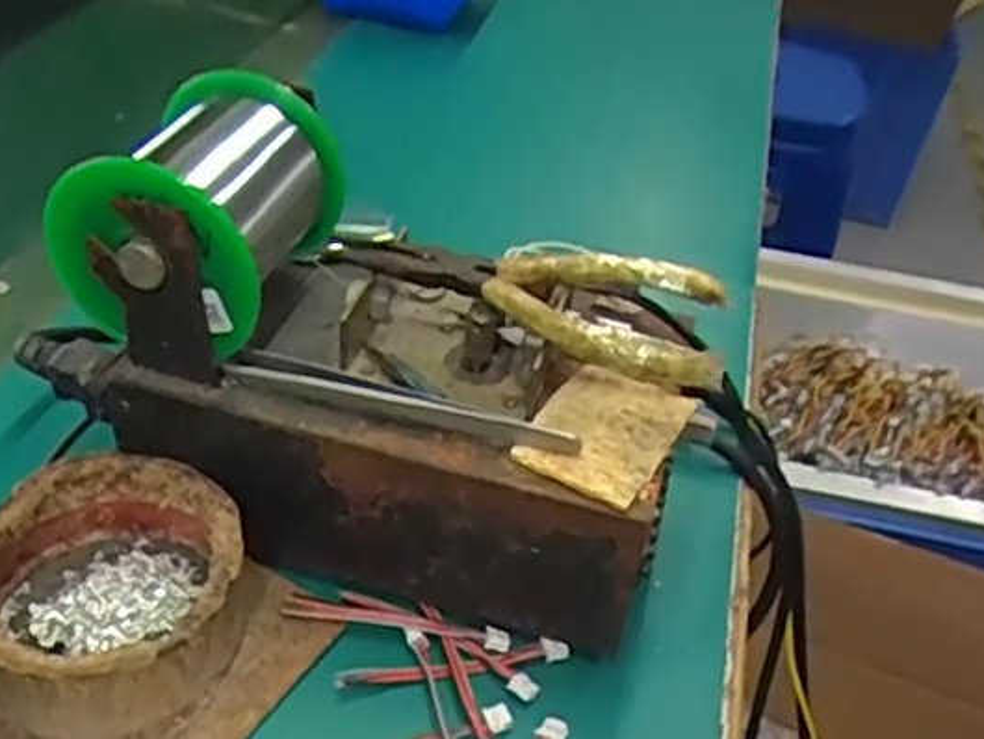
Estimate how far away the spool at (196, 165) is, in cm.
34.3
